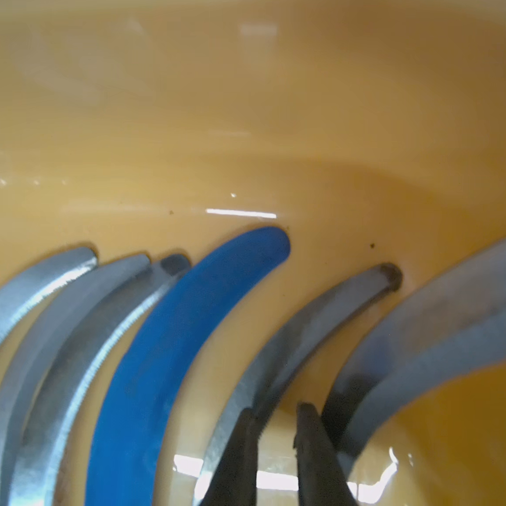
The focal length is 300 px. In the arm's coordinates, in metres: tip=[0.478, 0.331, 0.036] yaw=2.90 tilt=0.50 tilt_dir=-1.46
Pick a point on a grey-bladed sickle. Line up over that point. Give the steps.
Grey-bladed sickle: pixel (59, 269)
Where the gripper would land: (263, 405)
Gap right in the image: about -0.066 m
Gap up in the image: about 0.045 m
Image right, in the arm's axes = (cos(yaw), sin(yaw)) = (cos(2.90), sin(2.90)) = (-0.971, 0.239)
Image up, in the arm's axes = (-sin(yaw), cos(yaw)) = (-0.239, -0.971)
Move = gap right * image right + gap up * image up = -0.066 * (-0.971, 0.239) + 0.045 * (-0.239, -0.971) = (0.053, -0.059) m
New position = tip + move = (0.478, 0.331) + (0.053, -0.059) = (0.531, 0.272) m
Distance to move = sqrt(0.053^2 + (-0.059)^2) = 0.079 m
Lined up to begin with (within 0.02 m)? 0.079 >= 0.02, so no
